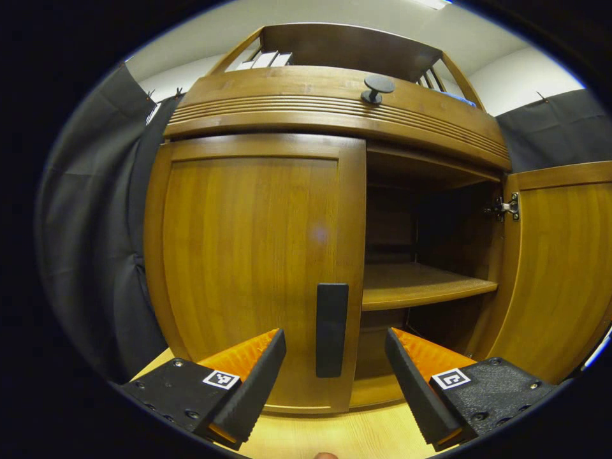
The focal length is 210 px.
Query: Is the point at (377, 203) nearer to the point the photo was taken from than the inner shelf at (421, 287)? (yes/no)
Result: No
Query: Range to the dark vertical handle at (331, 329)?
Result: 188 mm
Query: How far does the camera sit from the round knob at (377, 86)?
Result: 179 mm
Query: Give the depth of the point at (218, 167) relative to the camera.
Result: 215 mm
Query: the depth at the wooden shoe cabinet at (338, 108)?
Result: 213 mm
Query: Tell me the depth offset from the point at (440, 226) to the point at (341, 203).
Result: -213 mm
